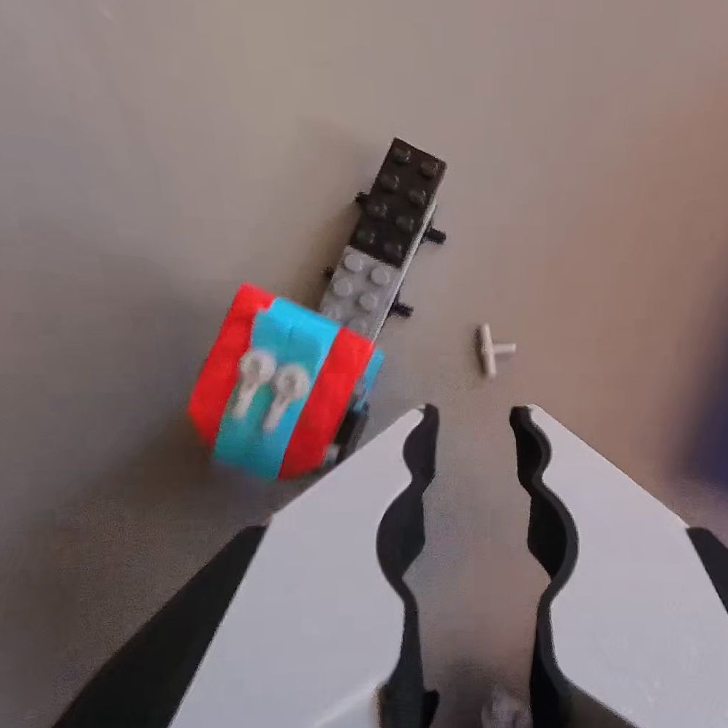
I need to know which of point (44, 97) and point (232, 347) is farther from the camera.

Point (44, 97).

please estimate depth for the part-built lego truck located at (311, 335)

13.8 centimeters.

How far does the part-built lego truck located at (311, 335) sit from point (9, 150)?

12.8 centimeters.

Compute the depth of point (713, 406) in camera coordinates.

16.5 centimeters.

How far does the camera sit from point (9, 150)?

21.3 centimeters.

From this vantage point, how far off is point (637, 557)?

8.1 centimeters.

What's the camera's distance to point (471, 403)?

17.9 centimeters.

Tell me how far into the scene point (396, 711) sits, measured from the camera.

6.6 centimeters.

